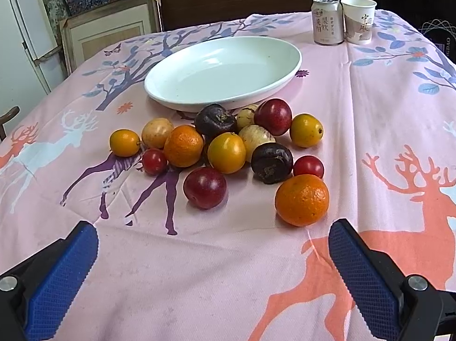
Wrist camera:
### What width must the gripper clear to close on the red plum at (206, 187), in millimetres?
approximately 39 mm

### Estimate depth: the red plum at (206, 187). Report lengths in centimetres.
approximately 25.7 cm

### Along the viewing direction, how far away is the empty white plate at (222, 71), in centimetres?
approximately 49.3 cm

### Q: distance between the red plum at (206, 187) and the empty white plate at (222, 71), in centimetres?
approximately 28.8 cm

